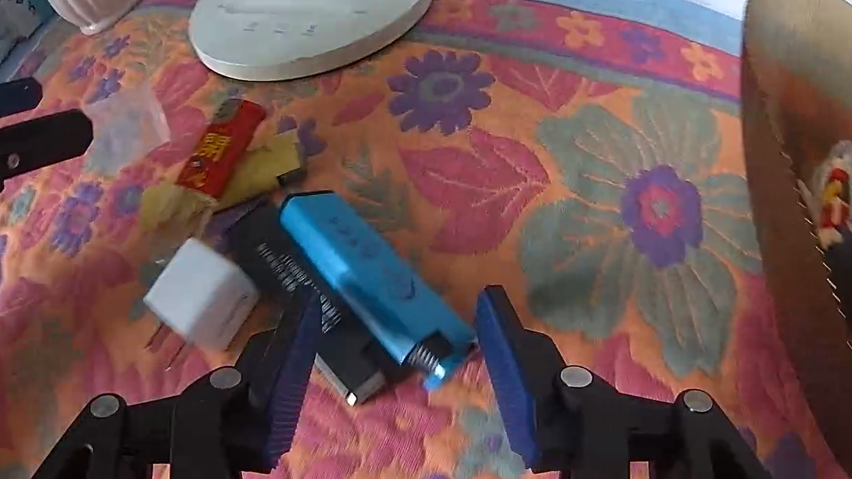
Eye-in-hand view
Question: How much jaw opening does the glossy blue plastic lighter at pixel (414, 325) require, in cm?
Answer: about 2.2 cm

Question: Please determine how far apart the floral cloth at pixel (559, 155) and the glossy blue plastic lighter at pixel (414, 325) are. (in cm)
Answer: about 9.5 cm

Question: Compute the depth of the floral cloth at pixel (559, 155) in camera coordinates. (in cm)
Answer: about 16.5 cm

